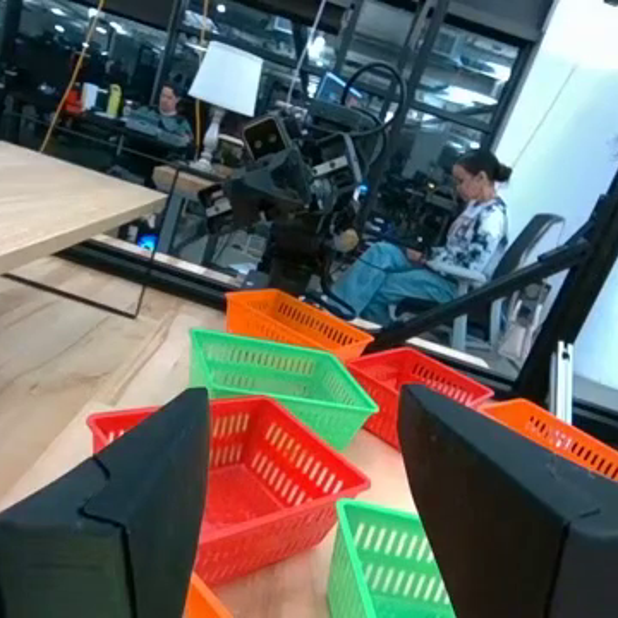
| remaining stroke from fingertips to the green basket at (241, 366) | 0.40 metres |
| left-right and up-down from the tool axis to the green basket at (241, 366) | left by 0.02 metres, down by 0.18 metres |
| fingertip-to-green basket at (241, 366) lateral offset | left by 0.02 metres |
